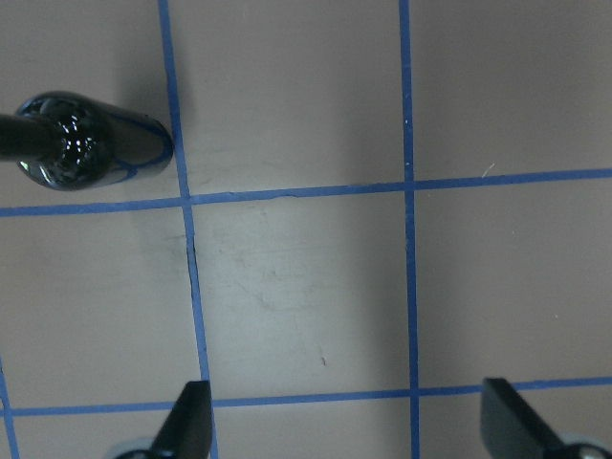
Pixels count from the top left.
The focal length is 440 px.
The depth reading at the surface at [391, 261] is 48.5 centimeters.
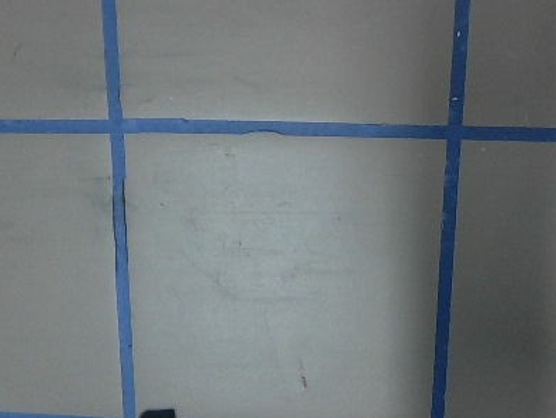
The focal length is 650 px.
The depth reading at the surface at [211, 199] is 47.5 centimeters.
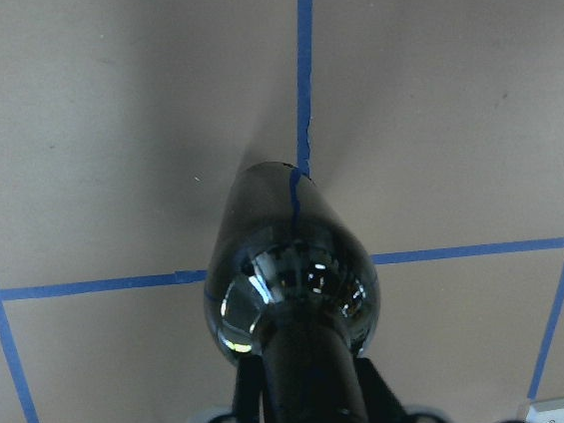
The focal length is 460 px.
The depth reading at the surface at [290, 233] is 17.5 centimeters.
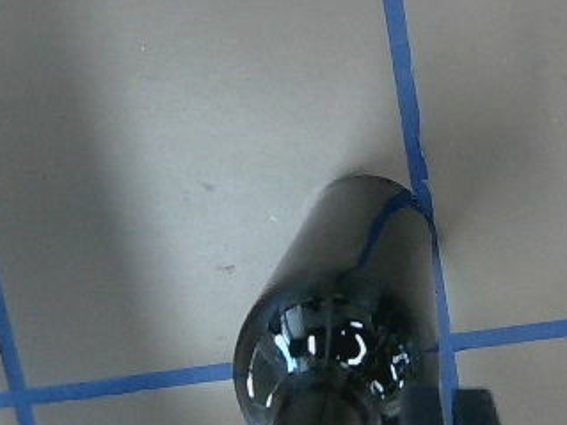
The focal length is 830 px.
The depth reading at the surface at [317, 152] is 42.6 centimeters.
